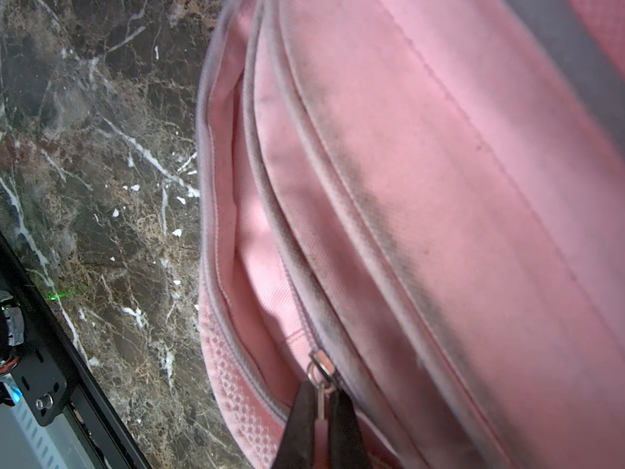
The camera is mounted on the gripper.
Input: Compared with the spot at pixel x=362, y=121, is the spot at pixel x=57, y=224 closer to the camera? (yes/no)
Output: No
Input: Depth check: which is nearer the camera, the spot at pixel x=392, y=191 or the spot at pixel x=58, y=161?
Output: spot at pixel x=392, y=191
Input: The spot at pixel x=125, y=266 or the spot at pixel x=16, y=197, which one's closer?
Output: spot at pixel x=125, y=266
